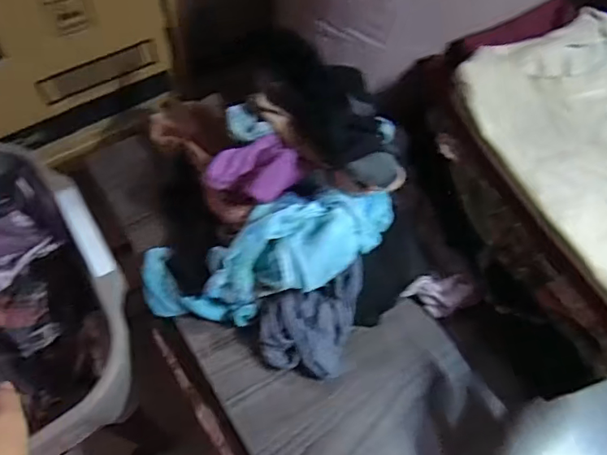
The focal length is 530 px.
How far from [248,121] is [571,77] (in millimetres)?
317

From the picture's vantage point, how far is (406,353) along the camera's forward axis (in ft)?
1.86

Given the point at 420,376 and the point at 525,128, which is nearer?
the point at 525,128

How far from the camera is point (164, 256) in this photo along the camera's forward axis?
1.906 ft

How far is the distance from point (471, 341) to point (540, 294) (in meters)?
0.11

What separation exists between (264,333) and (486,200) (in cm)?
25.8

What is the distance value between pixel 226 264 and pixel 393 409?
0.23 meters

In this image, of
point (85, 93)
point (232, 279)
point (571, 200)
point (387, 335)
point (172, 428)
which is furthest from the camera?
point (172, 428)

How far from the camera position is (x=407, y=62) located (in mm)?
566

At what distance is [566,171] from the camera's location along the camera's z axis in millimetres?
469

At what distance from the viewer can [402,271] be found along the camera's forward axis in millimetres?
587

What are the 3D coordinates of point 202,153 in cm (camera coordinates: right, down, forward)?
(-11.1, -8.1, 58.0)

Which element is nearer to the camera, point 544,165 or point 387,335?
point 544,165

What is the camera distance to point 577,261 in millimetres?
454

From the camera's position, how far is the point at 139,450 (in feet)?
3.80

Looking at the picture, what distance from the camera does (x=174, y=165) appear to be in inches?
24.94

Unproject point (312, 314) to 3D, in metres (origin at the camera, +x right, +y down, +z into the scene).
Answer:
(0.009, 0.089, 0.543)

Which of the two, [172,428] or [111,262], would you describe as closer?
[111,262]

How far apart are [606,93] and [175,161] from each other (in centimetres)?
46.0

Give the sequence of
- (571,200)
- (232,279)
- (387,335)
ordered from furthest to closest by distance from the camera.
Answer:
1. (387,335)
2. (232,279)
3. (571,200)

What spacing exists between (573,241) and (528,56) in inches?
7.24

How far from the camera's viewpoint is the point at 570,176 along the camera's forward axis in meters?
0.47

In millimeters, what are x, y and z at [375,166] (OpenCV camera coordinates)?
(63, -54, 471)
